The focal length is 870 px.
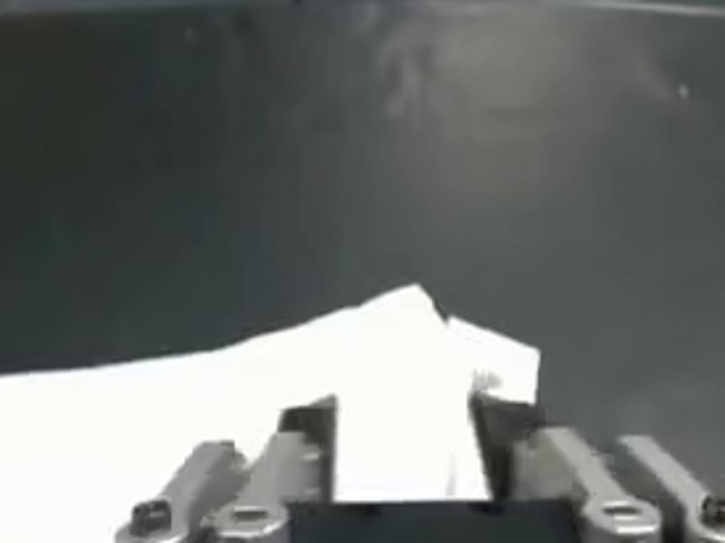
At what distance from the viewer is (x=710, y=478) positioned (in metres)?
0.28

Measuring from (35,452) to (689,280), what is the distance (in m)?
0.25

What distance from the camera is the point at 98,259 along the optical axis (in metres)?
0.38

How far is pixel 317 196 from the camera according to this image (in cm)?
40.1

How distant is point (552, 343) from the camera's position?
0.33 metres

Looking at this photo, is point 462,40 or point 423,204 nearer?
point 423,204

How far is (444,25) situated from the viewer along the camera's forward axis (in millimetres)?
519

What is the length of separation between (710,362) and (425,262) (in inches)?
4.60

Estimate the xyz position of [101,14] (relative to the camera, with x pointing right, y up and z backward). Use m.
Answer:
(-0.171, 0.169, -0.558)

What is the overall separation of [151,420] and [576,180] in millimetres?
221

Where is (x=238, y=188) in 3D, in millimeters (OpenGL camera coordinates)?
(-59, 40, -410)

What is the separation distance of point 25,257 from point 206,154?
0.10m

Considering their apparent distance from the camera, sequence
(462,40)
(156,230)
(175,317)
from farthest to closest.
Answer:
(462,40) > (156,230) > (175,317)

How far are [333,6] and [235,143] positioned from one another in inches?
6.20

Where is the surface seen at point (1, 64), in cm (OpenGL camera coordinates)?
(-21.8, 12.5, -51.6)

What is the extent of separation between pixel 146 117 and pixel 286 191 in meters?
0.11

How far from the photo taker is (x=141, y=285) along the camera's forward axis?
364mm

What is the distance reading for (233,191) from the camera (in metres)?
0.41

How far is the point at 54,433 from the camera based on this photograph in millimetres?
282

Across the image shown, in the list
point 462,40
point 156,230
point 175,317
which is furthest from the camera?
point 462,40

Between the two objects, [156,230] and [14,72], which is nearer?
[156,230]

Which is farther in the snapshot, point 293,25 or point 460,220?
point 293,25

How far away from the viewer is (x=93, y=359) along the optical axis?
1.098ft
